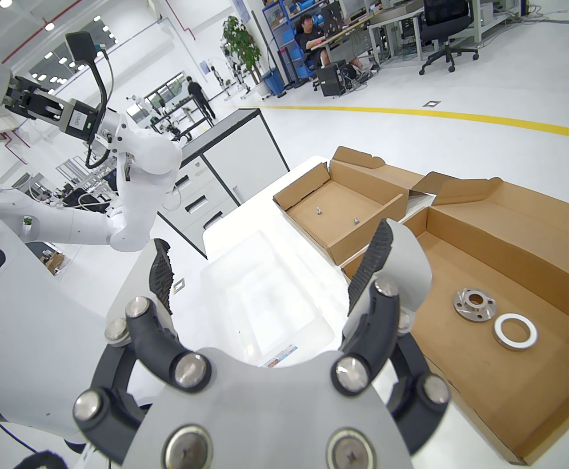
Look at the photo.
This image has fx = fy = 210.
What distance separates point column 140, row 105 from the camera?
Answer:
Approximately 4.67 meters.
What distance separates point column 284, row 82 from the camera?
Answer:
Approximately 4.62 meters.
What distance separates point column 280, row 14 from the camera?
Answer:
Approximately 3.85 meters.
What distance separates point column 465, row 309 from the camera?
Answer:
Approximately 0.31 meters.
What distance separates point column 316, row 62 from the camera?
Answer:
Approximately 3.69 meters.
What distance separates point column 189, row 276 from the camera?
Answer:
Approximately 1.98 meters.
How far back from the lens is point column 266, row 106?
Answer:
Approximately 4.80 meters.
Estimate the distance that separates point column 465, row 309 and point column 280, row 14.
Answer:
Approximately 5.48 meters.
